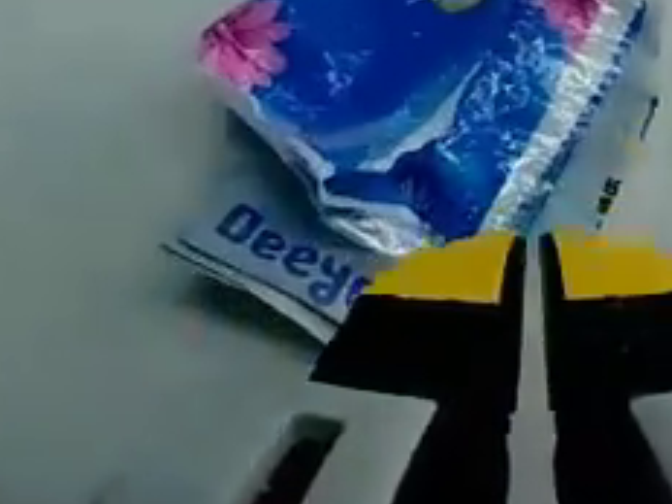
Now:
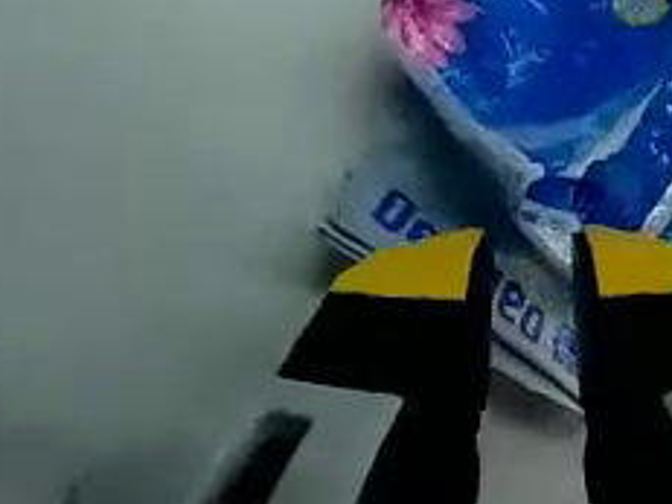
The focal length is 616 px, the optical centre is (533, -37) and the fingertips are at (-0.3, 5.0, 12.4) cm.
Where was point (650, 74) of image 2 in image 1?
[465, 54]
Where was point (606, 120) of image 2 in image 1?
[421, 109]
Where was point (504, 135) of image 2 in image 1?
[315, 140]
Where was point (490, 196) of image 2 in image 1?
[305, 198]
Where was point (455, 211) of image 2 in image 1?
[293, 217]
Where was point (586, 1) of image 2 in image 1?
out of view
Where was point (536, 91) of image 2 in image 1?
[355, 93]
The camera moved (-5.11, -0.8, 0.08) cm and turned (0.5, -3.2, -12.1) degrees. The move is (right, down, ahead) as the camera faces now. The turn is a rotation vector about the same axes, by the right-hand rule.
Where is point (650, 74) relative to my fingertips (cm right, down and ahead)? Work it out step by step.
Same point in image 1: (465, 54)
Lens distortion: small
Corrected for the turn = (465, 54) rotated by (-0.5, 3.2, 12.1) degrees = (481, 46)
Shift in x = 481 − 650 = -169 px
Pixels from centre = 481 − 533 = -52 px
Depth = (focal length × move right − pixels from centre × move ahead) ÷ shift = (616 × (-5.11) − (-52) × 0.08) ÷ (-169) = (-3147.76 − (-4.16)) ÷ (-169) = -3143.6 ÷ (-169) = 18.6 cm
Right of the camera = (x − centre x) × depth ÷ focal length = (650 − 533) × 18.6 ÷ 616 = 3.5 cm
Down from the camera = (y − centre y) × depth ÷ focal length = (74 − (-37)) × 18.6 ÷ 616 = 3.4 cm
From the fingertips = (right, down, depth) − fingertips = (3.5, 3.4, 18.6) − (-0.3, 5.0, 12.4) = (3.8, -1.6, 6.2) cm
Between the fingers? no
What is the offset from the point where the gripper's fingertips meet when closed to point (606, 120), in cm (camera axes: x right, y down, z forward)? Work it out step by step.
Same point in image 1: (421, 109)
Lens distortion: small
Corrected for the turn = (421, 109) rotated by (-0.5, 3.2, 12.1) degrees = (427, 90)
Shift in x = 427 − 606 = -179 px
Pixels from centre = 427 − 533 = -106 px
Depth = (focal length × move right − pixels from centre × move ahead) ÷ shift = (616 × (-5.11) − (-106) × 0.08) ÷ (-179) = (-3147.76 − (-8.48)) ÷ (-179) = -3139.28 ÷ (-179) = 17.5 cm
Right of the camera = (x − centre x) × depth ÷ focal length = (606 − 533) × 17.5 ÷ 616 = 2.1 cm
Down from the camera = (y − centre y) × depth ÷ focal length = (120 − (-37)) × 17.5 ÷ 616 = 4.5 cm
From the fingertips = (right, down, depth) − fingertips = (2.1, 4.5, 17.5) − (-0.3, 5.0, 12.4) = (2.4, -0.5, 5.1) cm
Between the fingers? no
